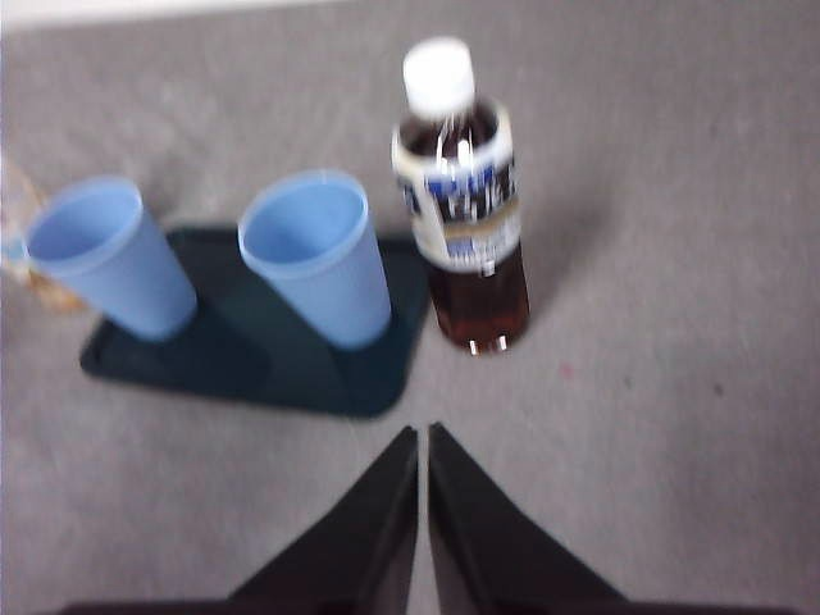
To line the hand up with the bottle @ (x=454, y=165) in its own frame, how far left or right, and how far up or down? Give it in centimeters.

1.5 cm right and 3.5 cm up

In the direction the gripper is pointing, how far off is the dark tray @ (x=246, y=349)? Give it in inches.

11.5 in

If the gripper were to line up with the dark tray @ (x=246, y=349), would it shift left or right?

Left

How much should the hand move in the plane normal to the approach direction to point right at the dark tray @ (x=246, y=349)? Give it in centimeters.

13.1 cm left and 11.6 cm down

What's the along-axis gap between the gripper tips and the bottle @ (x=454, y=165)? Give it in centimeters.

17.2 cm

